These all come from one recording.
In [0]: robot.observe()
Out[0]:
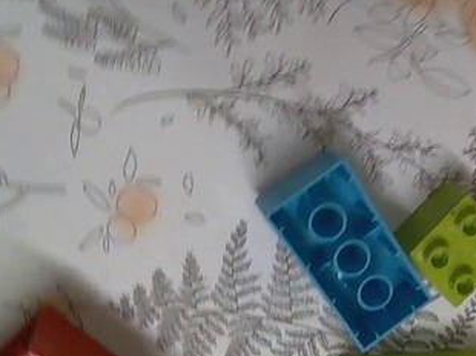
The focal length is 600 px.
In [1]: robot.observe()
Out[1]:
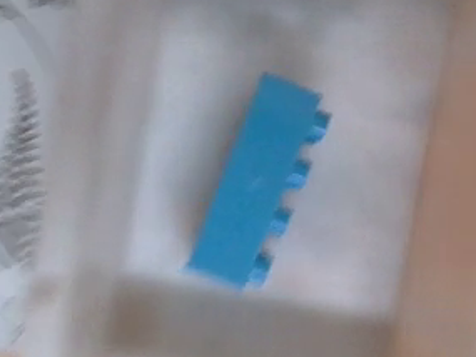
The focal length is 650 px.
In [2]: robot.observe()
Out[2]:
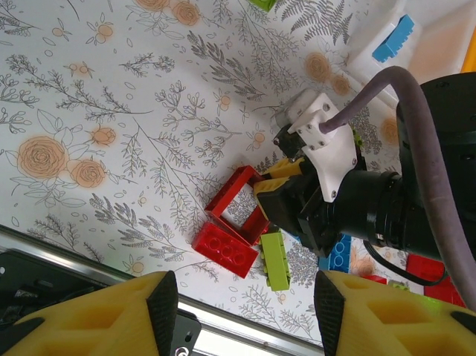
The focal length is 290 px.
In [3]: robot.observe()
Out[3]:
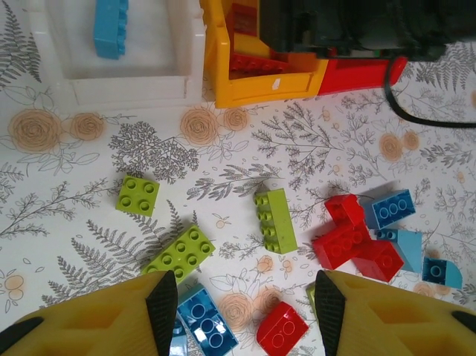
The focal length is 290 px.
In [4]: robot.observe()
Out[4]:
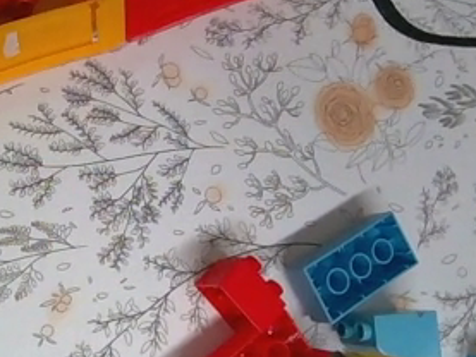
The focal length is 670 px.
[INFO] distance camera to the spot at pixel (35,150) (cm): 31.7
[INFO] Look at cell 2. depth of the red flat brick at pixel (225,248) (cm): 30.3
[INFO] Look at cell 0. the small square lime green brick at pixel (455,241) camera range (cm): 20.5
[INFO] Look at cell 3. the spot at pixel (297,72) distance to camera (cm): 32.3
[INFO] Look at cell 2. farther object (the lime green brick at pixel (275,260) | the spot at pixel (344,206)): lime green brick at pixel (275,260)
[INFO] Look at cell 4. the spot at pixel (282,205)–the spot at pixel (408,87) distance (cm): 11.6
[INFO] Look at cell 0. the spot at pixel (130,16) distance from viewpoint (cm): 19.3
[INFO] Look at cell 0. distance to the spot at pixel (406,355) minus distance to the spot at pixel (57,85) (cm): 3.6
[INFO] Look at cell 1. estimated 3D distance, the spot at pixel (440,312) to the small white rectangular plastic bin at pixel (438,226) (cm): 2.9
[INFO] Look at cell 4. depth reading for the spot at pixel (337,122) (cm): 39.5
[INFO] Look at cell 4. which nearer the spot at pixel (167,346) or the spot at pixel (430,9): spot at pixel (167,346)
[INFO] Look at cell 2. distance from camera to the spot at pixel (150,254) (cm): 29.4
